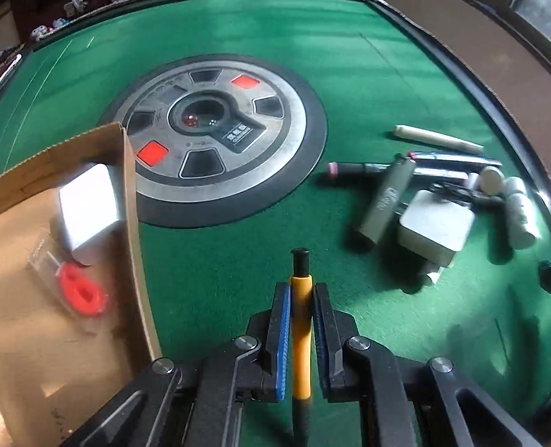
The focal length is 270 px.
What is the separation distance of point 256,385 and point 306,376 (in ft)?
0.194

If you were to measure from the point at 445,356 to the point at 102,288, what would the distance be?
252 millimetres

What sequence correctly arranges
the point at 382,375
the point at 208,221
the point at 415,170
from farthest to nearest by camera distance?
the point at 415,170, the point at 208,221, the point at 382,375

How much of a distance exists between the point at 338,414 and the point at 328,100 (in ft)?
0.918

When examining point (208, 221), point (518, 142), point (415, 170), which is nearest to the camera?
point (208, 221)

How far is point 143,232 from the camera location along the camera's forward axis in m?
0.180

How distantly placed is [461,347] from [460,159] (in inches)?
7.26

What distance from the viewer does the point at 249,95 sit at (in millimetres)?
249

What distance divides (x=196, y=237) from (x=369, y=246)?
125 millimetres

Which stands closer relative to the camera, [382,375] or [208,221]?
[382,375]

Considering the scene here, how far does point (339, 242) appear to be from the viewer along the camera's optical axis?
0.190 meters

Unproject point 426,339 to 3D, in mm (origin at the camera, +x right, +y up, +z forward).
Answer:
(109, -86, 161)

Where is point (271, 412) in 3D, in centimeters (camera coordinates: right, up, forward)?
(-0.5, -11.6, 13.7)

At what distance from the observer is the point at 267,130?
0.229 metres

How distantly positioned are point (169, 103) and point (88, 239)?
0.161 metres

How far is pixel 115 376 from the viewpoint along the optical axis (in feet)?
0.428

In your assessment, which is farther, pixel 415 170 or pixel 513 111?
pixel 513 111

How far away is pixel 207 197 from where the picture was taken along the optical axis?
0.196 meters

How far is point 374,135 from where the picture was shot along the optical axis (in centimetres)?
24.2

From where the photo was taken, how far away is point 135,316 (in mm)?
151

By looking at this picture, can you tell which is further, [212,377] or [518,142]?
[518,142]

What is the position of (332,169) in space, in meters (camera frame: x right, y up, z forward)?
(0.044, 0.042, 0.202)

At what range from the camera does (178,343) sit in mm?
151
